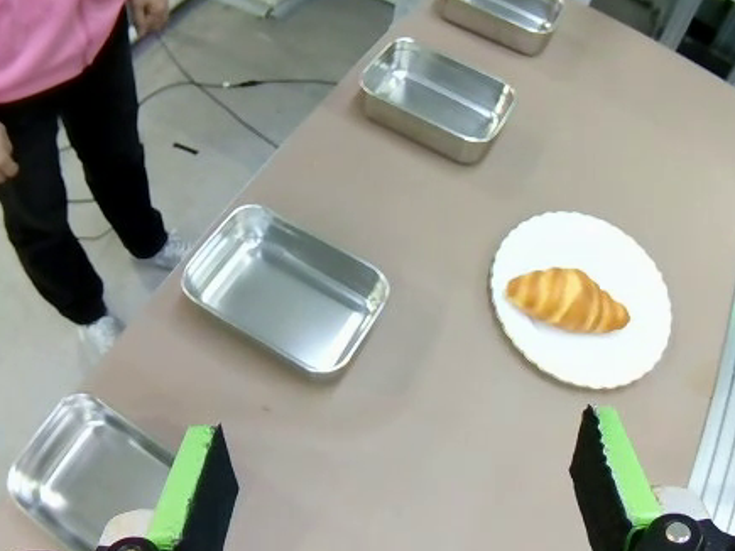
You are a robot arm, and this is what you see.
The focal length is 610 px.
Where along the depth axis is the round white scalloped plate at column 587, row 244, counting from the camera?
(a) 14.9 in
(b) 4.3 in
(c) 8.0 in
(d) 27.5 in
d
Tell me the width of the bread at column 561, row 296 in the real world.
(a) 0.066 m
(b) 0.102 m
a
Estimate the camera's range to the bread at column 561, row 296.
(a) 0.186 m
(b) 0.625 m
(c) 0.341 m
b
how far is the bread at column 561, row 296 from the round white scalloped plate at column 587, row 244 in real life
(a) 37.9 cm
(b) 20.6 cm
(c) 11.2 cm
c
